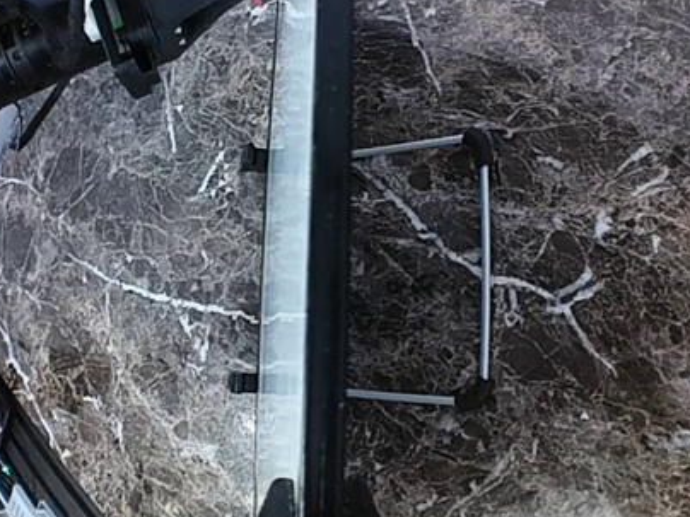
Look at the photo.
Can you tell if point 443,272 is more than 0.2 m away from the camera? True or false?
True.
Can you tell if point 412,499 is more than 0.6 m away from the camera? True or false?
False.
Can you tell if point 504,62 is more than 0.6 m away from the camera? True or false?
False.
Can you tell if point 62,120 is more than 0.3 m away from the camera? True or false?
True.
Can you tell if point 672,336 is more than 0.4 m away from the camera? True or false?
False.
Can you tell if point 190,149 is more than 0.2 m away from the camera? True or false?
True.
